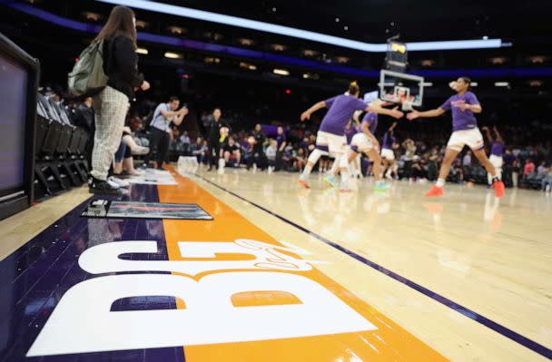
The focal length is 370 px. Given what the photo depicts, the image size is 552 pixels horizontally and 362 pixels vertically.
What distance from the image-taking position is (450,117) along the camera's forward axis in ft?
81.0

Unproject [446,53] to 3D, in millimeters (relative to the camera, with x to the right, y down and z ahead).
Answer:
(10951, -8235, 23859)

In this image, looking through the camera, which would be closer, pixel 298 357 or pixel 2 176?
pixel 298 357

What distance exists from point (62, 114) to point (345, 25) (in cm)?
2148

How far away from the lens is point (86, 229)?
1783 millimetres

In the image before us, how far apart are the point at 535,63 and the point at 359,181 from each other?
746 inches

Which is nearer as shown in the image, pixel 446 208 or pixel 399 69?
pixel 446 208

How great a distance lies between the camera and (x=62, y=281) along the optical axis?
1070 mm

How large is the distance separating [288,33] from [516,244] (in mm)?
22892

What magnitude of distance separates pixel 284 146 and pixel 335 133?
8.77 metres

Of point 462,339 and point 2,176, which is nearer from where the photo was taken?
point 462,339

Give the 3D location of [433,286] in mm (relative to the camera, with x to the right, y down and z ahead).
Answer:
(538, 359, 1266)

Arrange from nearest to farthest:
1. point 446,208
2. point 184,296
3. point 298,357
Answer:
point 298,357
point 184,296
point 446,208

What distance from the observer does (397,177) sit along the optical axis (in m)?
15.2

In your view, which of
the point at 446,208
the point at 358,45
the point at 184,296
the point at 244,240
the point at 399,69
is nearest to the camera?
the point at 184,296

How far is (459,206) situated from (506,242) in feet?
7.85

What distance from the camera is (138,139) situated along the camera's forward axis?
26.8 ft

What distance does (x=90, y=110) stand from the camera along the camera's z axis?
173 inches

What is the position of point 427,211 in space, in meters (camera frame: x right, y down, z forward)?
(1.48, 0.30, 3.62)

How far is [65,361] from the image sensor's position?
0.66m

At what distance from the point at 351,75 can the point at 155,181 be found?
892 inches

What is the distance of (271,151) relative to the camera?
15023 mm

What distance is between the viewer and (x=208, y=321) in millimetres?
862
